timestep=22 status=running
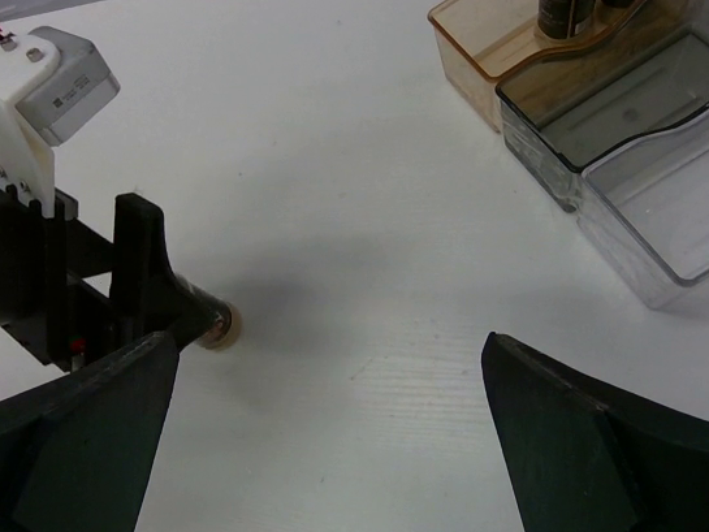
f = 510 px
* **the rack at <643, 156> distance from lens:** 12.4 in.
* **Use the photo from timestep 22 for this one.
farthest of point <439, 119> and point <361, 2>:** Point <361, 2>.
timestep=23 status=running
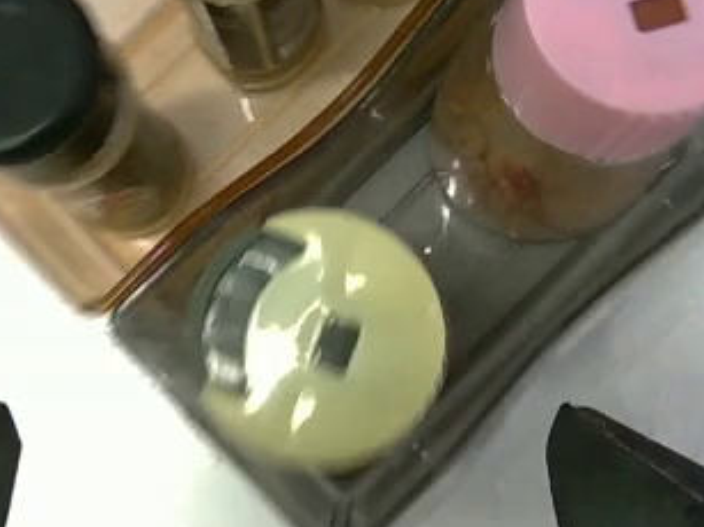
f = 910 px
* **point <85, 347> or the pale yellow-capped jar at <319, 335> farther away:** Point <85, 347>.
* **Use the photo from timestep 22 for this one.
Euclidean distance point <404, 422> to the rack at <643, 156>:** 8.6 in.
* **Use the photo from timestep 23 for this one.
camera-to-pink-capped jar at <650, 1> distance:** 6.6 in.
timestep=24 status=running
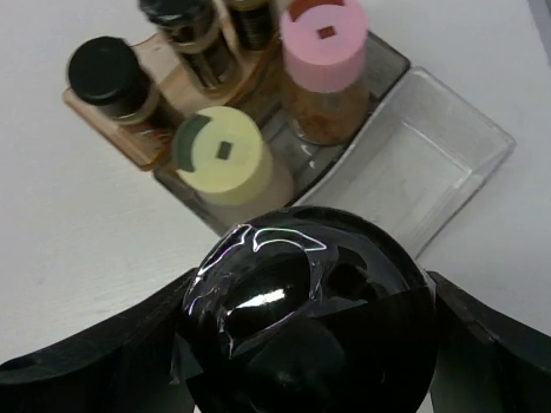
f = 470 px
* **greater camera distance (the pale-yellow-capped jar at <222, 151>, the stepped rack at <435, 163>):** The stepped rack.
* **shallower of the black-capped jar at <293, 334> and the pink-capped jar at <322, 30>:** The black-capped jar.
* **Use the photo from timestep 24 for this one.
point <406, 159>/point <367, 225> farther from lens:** Point <406, 159>.
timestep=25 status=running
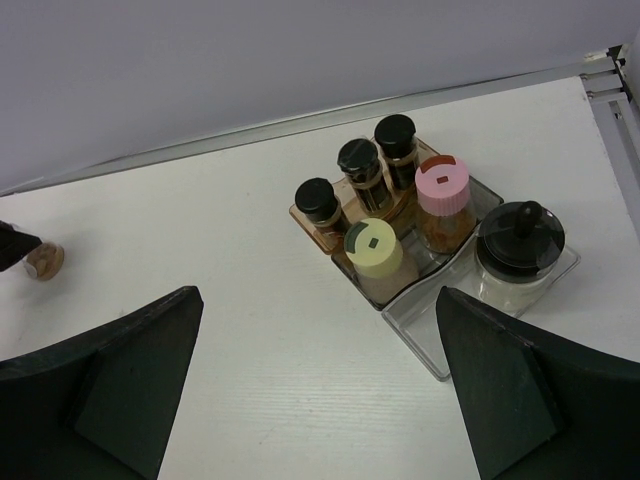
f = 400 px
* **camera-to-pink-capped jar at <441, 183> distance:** 13.7 in.
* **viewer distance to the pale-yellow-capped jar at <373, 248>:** 13.5 in.
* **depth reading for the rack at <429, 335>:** 15.8 in.
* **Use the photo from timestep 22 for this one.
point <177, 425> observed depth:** 14.7 in.
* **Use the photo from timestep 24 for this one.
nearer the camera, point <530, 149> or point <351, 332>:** Point <351, 332>.
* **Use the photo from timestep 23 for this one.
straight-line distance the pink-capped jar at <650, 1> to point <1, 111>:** 4.8 in.
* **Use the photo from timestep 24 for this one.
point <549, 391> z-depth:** 2.3 in.
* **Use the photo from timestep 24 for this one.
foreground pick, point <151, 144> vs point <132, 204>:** Point <151, 144>.
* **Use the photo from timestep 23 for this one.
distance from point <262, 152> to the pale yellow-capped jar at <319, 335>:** 4.8 in.
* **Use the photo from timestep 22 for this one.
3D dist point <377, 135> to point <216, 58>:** 7.9 in.
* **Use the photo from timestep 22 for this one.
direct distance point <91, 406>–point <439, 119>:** 13.9 in.
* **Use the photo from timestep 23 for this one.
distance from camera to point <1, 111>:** 6.7 in.
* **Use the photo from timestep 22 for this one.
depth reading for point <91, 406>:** 3.8 in.
